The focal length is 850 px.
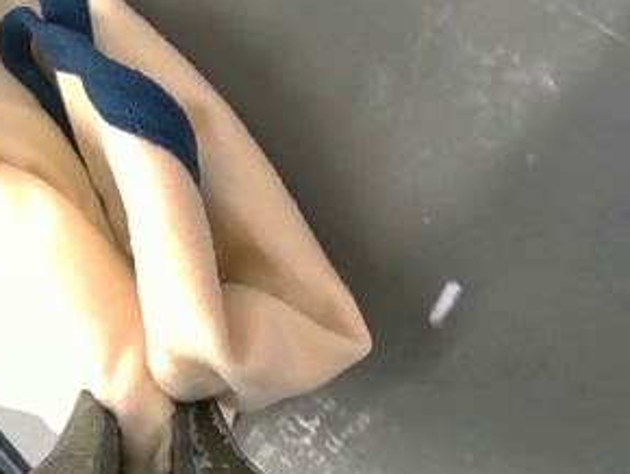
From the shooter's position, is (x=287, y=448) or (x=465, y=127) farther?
(x=287, y=448)

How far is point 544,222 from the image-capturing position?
0.115 m

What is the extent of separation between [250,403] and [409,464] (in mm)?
32

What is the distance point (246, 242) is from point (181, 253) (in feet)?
0.047

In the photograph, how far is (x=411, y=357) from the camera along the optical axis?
0.133 metres

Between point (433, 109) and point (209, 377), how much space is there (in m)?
0.047

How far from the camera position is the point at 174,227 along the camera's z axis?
115 mm

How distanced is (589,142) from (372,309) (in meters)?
0.041

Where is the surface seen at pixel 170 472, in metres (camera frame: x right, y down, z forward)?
(-0.017, 0.028, 0.097)

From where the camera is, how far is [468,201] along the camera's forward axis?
11.9cm

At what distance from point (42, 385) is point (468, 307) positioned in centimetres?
6.5

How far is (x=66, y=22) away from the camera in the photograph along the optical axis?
128 millimetres

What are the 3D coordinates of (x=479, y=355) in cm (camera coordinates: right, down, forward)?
(2.3, 1.7, 12.6)

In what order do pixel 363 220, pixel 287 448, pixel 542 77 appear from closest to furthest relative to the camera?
pixel 542 77, pixel 363 220, pixel 287 448

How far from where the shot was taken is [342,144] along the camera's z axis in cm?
12.6

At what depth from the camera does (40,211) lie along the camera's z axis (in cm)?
11.9

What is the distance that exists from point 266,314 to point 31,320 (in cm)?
3.5

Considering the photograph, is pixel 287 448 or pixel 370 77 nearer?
pixel 370 77

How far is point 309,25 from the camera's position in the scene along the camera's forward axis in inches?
4.81

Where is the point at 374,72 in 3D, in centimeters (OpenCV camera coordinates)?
(0.8, -2.2, 12.0)

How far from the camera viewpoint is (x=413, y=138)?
0.120m

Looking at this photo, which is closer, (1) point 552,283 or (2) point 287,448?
(1) point 552,283

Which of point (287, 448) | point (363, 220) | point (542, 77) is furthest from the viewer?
point (287, 448)
